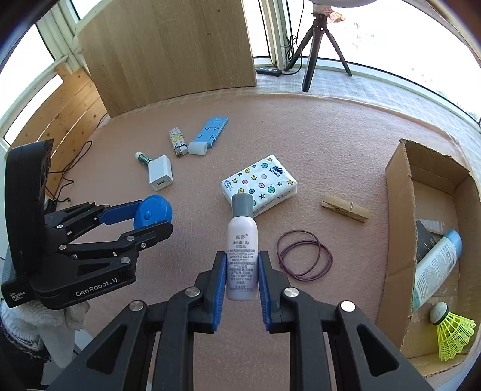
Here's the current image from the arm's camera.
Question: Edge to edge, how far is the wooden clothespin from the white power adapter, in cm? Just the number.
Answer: 20.9

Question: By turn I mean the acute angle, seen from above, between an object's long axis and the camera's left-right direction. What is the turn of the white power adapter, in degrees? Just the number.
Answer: 50

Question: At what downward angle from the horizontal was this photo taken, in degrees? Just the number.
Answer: 57

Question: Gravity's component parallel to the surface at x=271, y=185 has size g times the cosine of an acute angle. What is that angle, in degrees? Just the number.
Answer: 88

